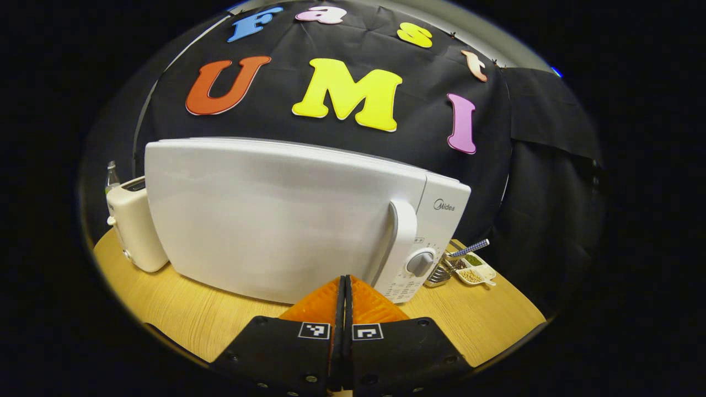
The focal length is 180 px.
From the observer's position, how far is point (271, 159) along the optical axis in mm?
130

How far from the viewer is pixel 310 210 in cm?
15.1

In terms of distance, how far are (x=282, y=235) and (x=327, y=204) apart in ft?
0.19

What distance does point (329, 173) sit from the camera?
14.2 cm

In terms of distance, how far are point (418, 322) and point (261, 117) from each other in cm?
60.0

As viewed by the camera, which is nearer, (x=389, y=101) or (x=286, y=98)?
(x=286, y=98)

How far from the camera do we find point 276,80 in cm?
39.9

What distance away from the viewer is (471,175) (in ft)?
2.06

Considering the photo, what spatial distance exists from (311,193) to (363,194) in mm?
45

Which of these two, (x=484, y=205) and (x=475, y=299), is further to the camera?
(x=484, y=205)

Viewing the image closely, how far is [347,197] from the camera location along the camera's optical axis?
15.1 cm

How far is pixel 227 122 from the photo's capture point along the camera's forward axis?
40.3cm

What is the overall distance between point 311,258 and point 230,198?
10.5 centimetres

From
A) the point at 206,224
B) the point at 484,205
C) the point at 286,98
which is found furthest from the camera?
the point at 484,205

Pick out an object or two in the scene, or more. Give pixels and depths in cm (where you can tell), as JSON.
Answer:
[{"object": "bottle", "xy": [111, 177]}, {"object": "round dial", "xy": [420, 263], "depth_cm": 19.2}, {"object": "cream toaster", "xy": [135, 226]}, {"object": "divided dish", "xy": [477, 271], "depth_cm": 34.7}, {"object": "microwave oven", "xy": [287, 220], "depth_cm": 15.1}, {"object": "wooden desk", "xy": [209, 320]}]

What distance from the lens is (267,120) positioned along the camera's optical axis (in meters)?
0.44

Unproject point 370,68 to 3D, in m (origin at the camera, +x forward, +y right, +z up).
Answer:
(0.449, 0.066, 0.530)

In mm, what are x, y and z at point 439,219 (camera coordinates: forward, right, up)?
(176, 97, -22)
